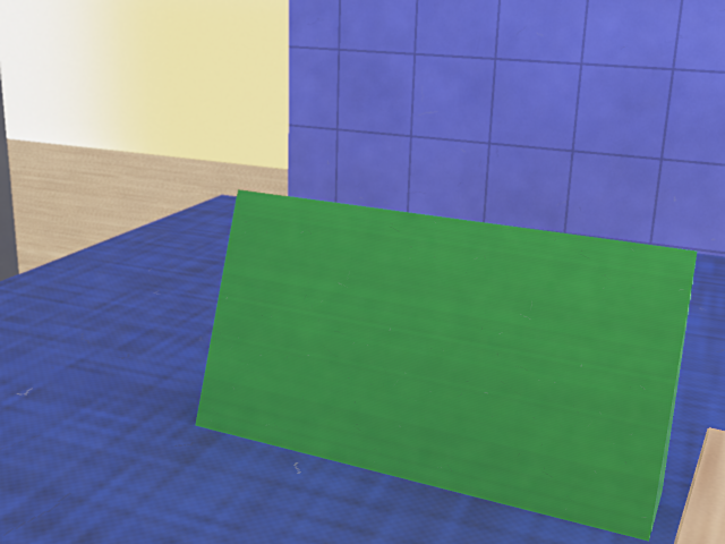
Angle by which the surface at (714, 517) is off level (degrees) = 0
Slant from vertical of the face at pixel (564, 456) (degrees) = 21
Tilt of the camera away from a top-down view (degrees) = 72
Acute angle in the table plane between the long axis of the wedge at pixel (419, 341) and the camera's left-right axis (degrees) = 24
